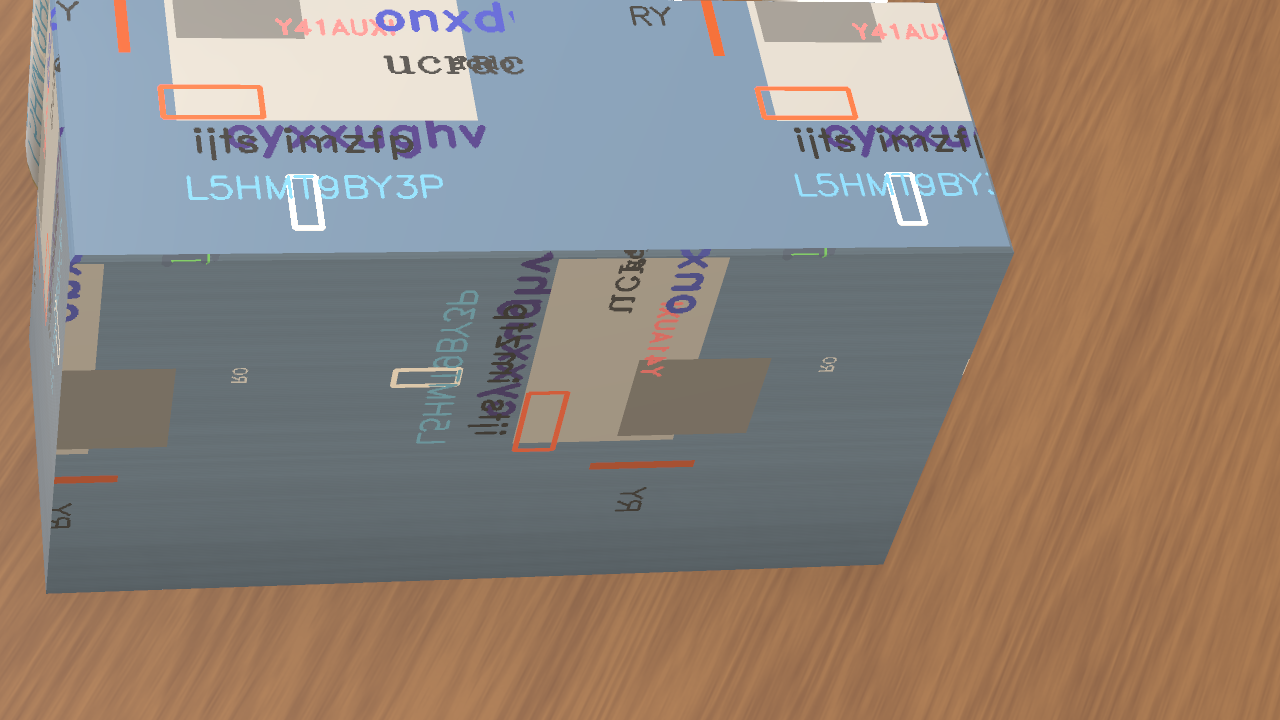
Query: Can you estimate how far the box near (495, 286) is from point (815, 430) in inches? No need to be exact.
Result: 3 inches
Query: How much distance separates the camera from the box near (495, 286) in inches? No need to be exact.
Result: 21 inches
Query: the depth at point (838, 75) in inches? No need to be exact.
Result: 23 inches
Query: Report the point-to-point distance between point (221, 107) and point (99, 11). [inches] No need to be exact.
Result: 1 inch
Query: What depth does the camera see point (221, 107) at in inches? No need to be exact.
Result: 21 inches
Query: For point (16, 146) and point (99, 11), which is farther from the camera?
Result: point (16, 146)
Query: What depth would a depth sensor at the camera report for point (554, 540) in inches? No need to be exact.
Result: 24 inches
